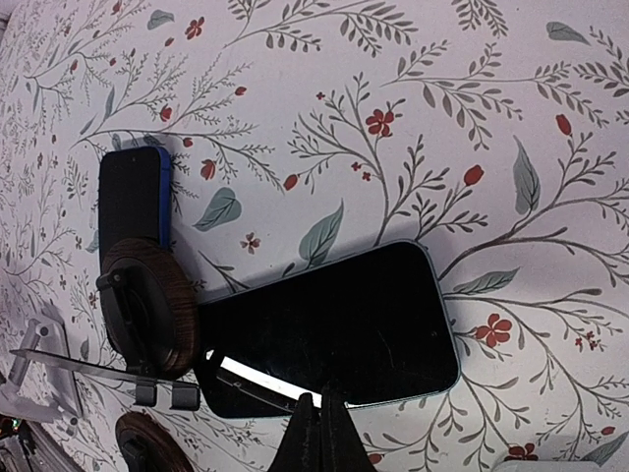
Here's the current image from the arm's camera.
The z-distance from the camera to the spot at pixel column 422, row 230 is 13.9 centimeters.
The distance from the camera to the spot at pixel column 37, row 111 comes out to 27.2 centimeters.
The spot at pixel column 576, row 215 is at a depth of 11.4 centimeters.
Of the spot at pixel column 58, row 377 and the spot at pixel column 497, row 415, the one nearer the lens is the spot at pixel column 497, row 415.
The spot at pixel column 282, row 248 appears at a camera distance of 16.3 centimeters.
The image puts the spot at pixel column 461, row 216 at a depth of 13.3 centimeters.
